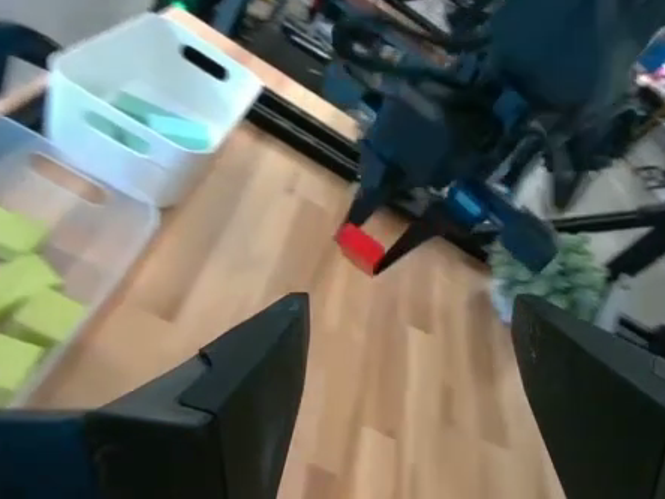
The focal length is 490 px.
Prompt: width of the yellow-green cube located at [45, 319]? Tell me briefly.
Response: Approximately 32 mm.

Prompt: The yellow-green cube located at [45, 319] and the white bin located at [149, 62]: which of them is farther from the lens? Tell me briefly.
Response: The white bin is the more distant one.

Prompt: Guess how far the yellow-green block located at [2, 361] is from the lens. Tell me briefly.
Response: Looks like 266 mm.

